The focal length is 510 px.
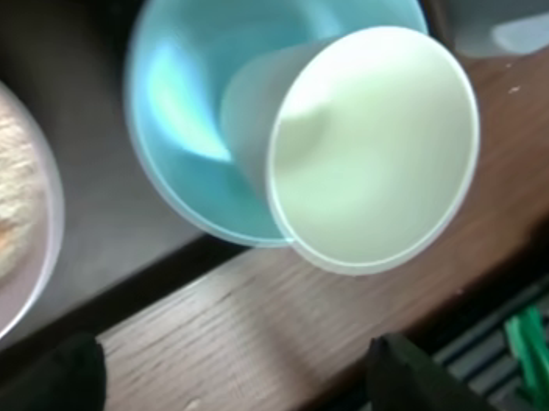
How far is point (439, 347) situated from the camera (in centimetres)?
30.1

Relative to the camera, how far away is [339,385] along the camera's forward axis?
0.297 m

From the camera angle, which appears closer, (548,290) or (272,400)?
(272,400)

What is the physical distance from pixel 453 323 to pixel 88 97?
239mm

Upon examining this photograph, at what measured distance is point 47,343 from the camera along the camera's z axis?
22.4 cm

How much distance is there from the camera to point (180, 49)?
0.645 feet

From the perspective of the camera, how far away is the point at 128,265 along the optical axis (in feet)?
0.743

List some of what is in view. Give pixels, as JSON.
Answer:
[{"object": "nested white cup", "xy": [371, 148]}]

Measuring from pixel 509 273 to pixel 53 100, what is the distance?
273 mm

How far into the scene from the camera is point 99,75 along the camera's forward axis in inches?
7.76

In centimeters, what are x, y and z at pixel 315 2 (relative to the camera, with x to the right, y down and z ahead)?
(1.6, -8.3, 20.5)

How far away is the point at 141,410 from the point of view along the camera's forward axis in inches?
9.94

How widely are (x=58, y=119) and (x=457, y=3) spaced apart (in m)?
0.182

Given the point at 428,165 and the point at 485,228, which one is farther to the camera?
the point at 485,228

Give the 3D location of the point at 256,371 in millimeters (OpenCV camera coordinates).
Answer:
(-10, 88, 272)

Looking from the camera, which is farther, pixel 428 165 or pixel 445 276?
pixel 445 276

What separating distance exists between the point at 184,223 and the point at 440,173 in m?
0.113

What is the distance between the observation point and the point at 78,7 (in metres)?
0.187
